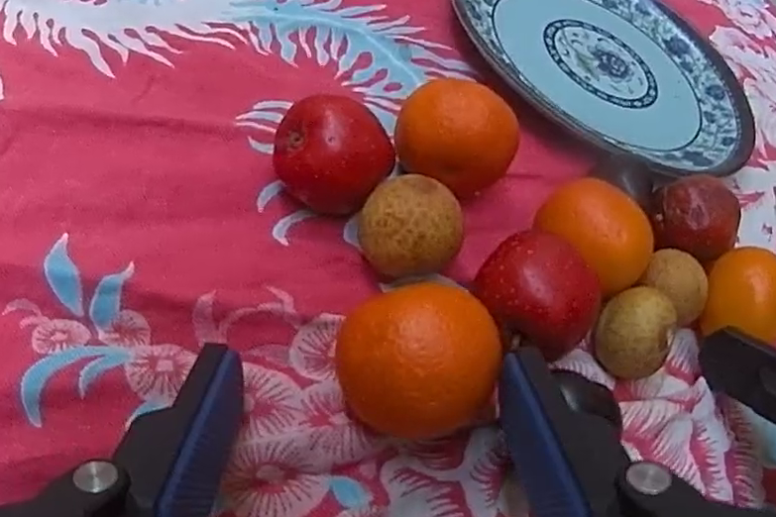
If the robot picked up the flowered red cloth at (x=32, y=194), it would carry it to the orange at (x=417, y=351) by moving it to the right in the frame.
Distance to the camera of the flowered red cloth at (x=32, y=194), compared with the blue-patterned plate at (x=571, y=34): closer.
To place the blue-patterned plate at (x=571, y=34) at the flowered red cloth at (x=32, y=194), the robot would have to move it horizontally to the left in the image.
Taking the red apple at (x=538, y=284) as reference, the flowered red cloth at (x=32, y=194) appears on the left side in the photo.
